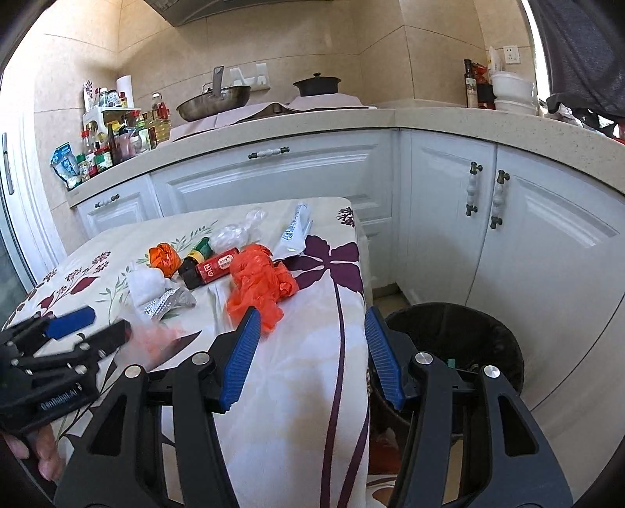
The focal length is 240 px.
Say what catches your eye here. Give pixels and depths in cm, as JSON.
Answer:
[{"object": "black bin", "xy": [461, 336], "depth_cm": 38.4}, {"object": "orange plastic bag", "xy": [260, 279], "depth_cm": 17.7}]

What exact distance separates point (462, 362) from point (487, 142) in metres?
0.44

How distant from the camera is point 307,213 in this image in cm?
32.3

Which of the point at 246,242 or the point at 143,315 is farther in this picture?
the point at 246,242

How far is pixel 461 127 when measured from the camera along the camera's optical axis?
38.1cm

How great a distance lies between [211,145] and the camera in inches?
23.21

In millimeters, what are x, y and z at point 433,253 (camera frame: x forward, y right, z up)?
(654, 355, -5)

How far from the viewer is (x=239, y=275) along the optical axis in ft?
0.59

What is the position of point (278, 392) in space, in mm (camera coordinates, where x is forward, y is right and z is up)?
(134, -22, -89)

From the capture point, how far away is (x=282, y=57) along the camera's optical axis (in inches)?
35.52

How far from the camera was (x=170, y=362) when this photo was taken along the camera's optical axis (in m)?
0.15

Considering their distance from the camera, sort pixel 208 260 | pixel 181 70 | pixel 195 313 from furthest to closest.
pixel 181 70, pixel 208 260, pixel 195 313

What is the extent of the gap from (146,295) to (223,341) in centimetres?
18.4

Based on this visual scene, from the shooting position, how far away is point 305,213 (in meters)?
0.32

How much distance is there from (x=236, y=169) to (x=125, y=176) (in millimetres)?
381

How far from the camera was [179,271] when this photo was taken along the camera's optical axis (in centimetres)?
25.2

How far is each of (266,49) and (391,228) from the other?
3.469ft

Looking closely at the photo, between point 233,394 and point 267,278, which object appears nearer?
point 233,394
